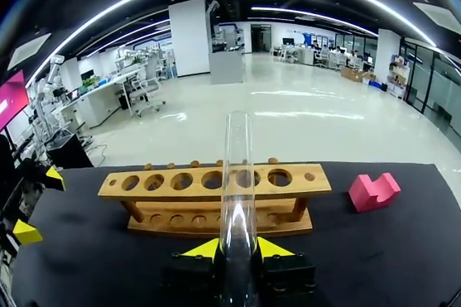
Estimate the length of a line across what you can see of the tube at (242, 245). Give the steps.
Real size ≈ 2.1 cm
Endpoints: (219, 245), (256, 245)
Size in pixels = 256 - 219 = 37 px
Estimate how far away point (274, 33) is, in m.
4.470
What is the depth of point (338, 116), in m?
2.236
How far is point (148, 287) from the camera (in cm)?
14.8
